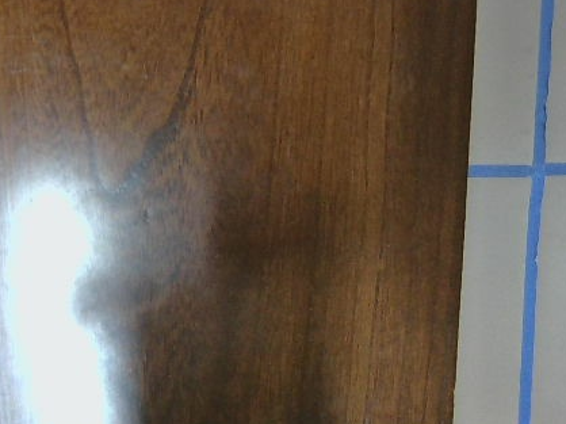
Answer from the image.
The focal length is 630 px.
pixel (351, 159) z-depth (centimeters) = 23
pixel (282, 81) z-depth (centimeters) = 22
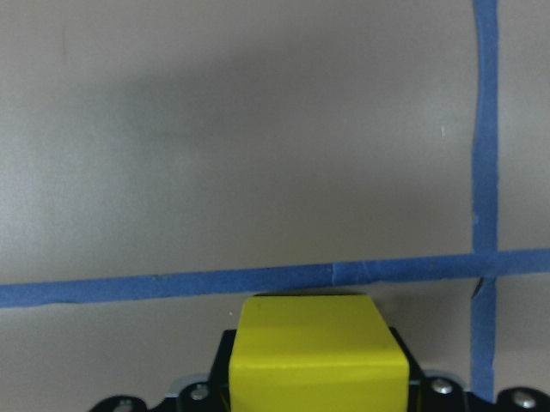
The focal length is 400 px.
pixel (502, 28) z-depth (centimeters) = 15
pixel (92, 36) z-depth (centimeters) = 15
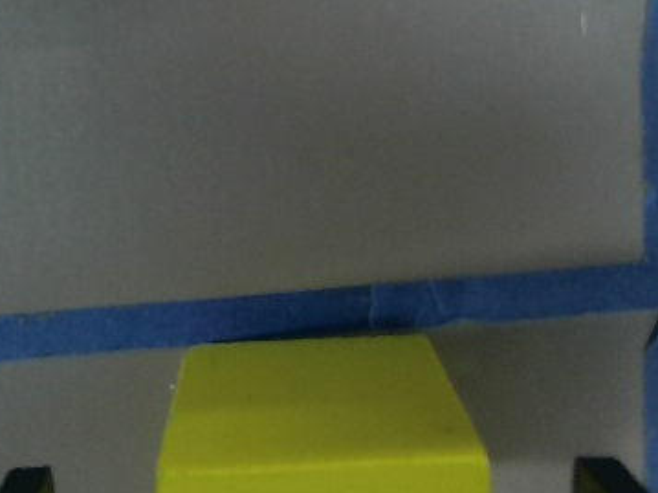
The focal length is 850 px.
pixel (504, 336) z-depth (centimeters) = 18
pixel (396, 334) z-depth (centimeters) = 18
